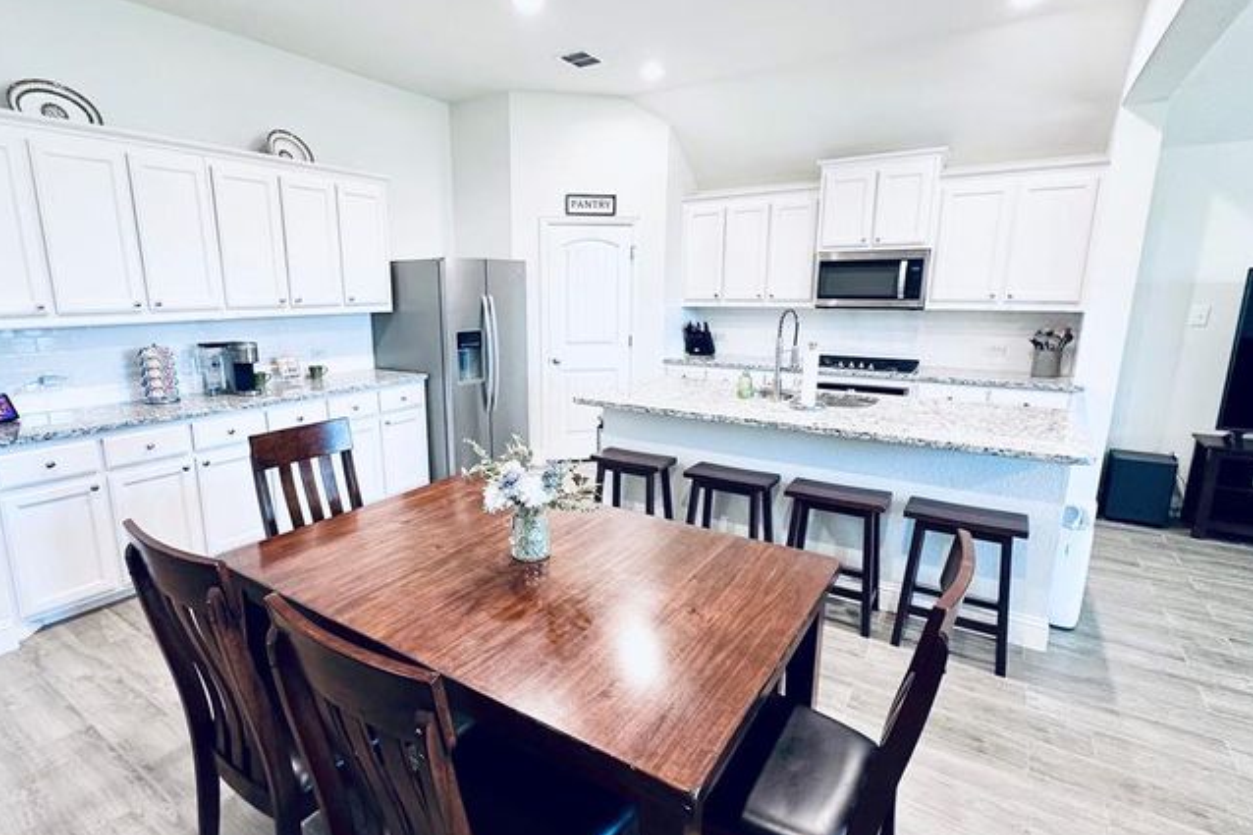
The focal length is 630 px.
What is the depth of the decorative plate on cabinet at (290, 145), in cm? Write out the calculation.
Edge pixels: (264, 144), (314, 156)
Physical size ~ 33.9 cm
Size in the image = sqrt((314 - 264)**2 + (156 - 144)**2) = 51 px
Depth = focal length * physical size / size in the image = 630 * 33.9 / 51 = 418.8 cm
